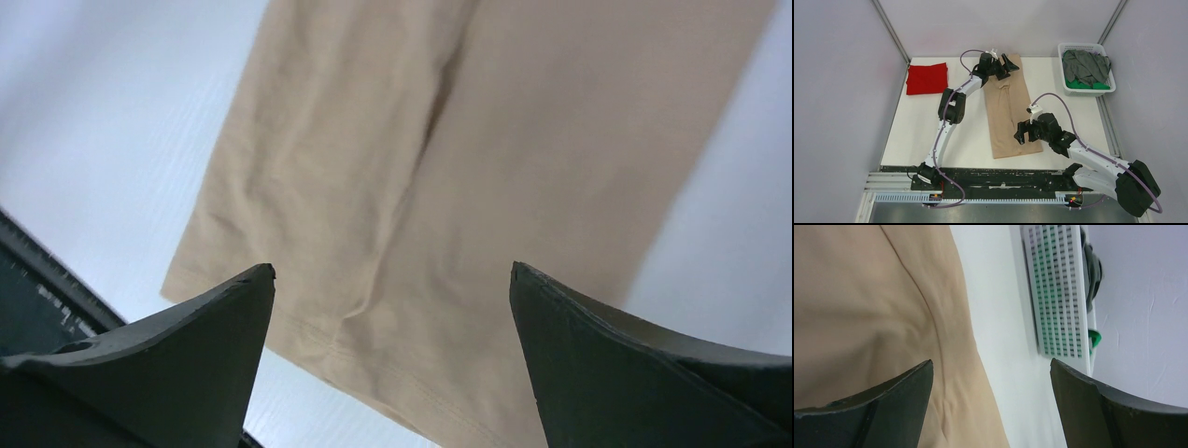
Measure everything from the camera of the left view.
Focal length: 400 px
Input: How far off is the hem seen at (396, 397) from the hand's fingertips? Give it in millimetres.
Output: 100 mm
